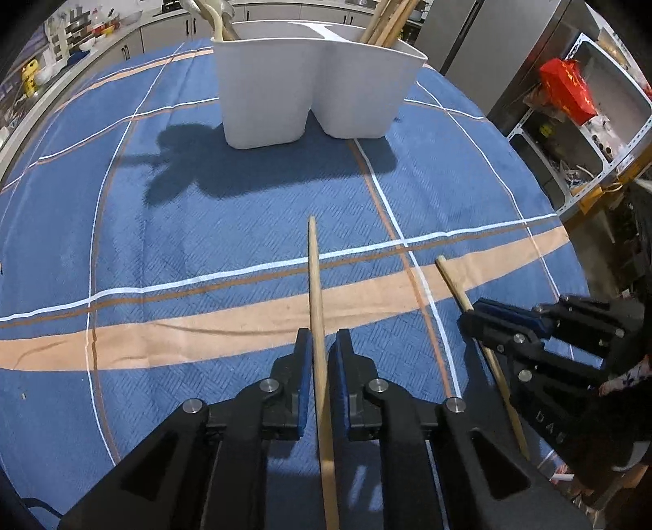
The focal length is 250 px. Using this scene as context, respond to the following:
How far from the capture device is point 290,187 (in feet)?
0.539

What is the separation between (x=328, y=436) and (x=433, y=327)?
9.0 centimetres

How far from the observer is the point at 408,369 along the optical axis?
13.1cm

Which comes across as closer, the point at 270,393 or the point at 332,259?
the point at 270,393

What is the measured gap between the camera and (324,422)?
0.111 metres

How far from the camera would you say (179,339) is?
114 millimetres

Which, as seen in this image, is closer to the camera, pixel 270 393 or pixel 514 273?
pixel 270 393

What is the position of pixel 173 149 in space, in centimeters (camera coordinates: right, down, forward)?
(-12.4, -10.0, 16.1)

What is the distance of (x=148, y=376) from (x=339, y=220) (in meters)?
0.150

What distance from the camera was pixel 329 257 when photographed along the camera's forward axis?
14.9 cm

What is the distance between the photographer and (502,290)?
6.59 inches

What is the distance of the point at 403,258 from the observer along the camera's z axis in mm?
159

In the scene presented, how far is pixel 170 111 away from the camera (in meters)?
0.181

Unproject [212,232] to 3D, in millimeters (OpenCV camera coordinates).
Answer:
(-68, -24, 141)

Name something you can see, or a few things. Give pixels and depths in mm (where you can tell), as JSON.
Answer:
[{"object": "red bag", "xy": [567, 90]}, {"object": "white two-compartment utensil holder", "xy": [310, 82], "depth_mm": 131}, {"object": "wooden chopstick", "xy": [316, 277], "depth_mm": 141}, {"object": "blue checked tablecloth", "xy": [204, 228], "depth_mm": 141}]

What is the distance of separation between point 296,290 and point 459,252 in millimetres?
125

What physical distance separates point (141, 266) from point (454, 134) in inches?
13.53

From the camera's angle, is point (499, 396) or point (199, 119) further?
point (199, 119)
